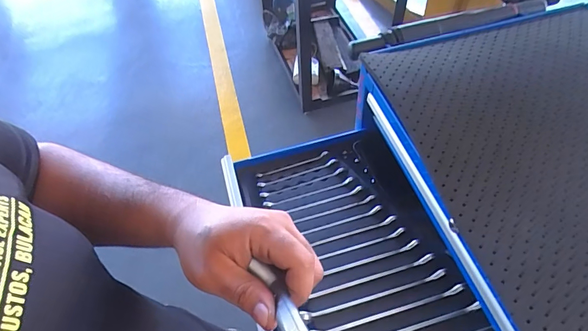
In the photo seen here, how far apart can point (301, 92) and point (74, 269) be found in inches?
72.49

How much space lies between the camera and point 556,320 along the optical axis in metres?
0.412

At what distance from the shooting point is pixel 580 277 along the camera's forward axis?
17.34 inches

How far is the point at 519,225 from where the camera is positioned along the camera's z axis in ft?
1.578

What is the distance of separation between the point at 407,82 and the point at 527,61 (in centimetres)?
24.6

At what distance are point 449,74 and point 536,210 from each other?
0.257 m

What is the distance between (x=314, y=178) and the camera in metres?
0.736

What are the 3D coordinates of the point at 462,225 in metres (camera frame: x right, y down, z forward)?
(0.216, 0.077, 0.486)

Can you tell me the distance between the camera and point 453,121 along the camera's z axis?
0.568 m

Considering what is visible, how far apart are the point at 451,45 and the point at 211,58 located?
6.122 feet

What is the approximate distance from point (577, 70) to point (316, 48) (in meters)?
1.782

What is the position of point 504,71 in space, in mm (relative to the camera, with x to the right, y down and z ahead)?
(360, -160, 649)

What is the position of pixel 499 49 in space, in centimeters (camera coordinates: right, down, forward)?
(37.9, -21.4, 70.0)

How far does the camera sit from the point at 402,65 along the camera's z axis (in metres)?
0.649

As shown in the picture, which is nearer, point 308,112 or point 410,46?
point 410,46

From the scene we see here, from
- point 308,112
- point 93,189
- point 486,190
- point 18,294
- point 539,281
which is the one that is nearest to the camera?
point 18,294

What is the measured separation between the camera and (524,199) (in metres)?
0.505

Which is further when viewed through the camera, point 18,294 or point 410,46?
point 410,46

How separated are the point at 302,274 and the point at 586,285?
0.379m

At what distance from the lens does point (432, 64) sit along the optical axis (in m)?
0.650

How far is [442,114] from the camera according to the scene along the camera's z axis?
57.0cm

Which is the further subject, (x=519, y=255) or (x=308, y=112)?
(x=308, y=112)

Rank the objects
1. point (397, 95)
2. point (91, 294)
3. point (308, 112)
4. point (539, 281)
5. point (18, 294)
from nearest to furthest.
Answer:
point (18, 294) < point (91, 294) < point (539, 281) < point (397, 95) < point (308, 112)
